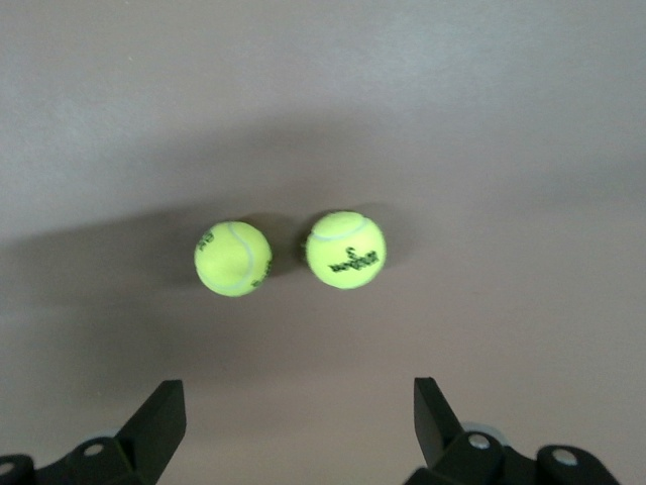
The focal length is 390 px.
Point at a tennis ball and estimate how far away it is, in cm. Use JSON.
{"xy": [232, 252], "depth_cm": 32.7}
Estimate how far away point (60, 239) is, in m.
0.393
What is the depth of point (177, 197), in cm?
37.2
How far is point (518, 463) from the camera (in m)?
0.102
